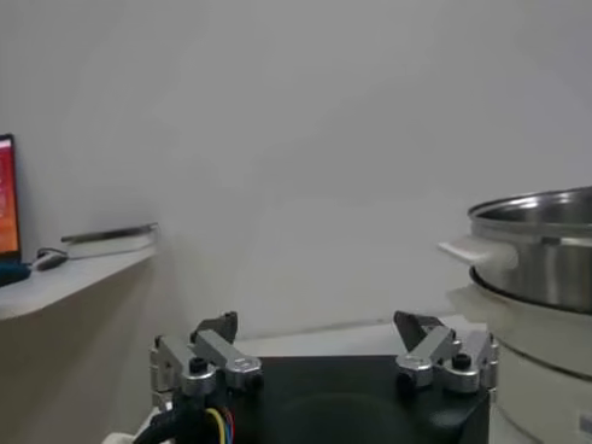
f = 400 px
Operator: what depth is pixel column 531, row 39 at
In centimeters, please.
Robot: 66.6 centimetres.
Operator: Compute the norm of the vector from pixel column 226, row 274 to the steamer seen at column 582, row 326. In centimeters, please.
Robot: 56.8 centimetres.
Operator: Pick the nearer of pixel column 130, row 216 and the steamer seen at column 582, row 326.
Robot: The steamer seen at column 582, row 326.
